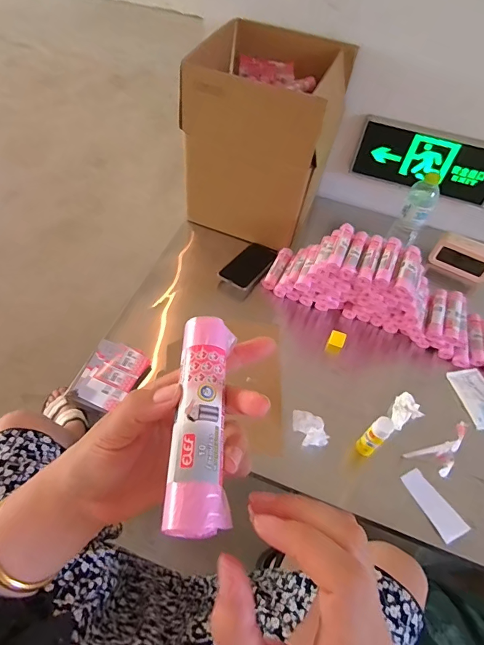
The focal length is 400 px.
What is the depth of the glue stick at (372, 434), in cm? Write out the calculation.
Edges: (390, 419), (358, 454)
Real size ≈ 8.2 cm
Size in pixels = sqrt((390 - 358)^2 + (454 - 419)^2) = 47 px
Depth = focal length * real size / size in pixels = 400 * 8.2 / 47 = 69.8 cm
